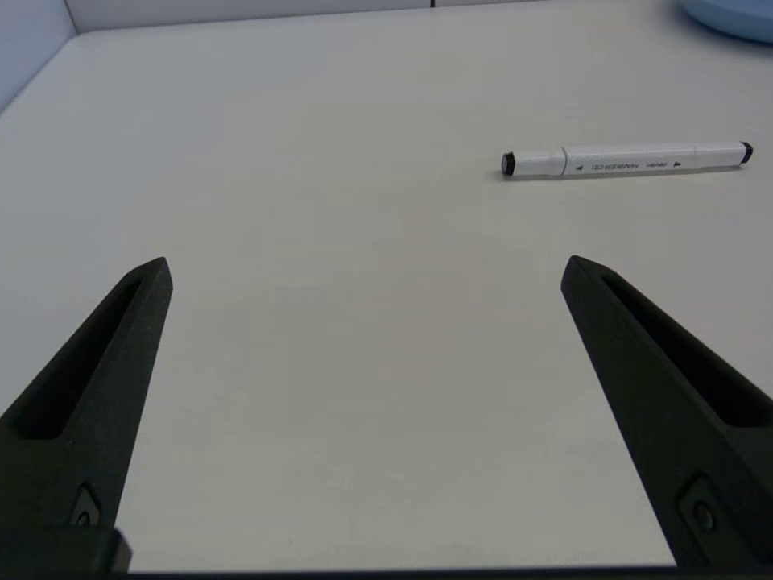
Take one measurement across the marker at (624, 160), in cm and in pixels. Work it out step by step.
True size ~ 15.5 cm
Edges: (501, 166), (752, 154)
Size in the image = sqrt((752 - 501)**2 + (166 - 154)**2) = 251 px
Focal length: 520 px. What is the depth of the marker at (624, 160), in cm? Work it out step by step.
Depth = focal length * true size / size in the image = 520 * 15.5 / 251 = 32.1 cm
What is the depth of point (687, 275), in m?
0.27
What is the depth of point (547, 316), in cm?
25.3
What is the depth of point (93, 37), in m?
0.60
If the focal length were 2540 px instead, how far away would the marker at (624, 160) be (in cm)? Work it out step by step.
Depth = focal length * true size / size in the image = 2540 * 15.5 / 251 = 156.9 cm
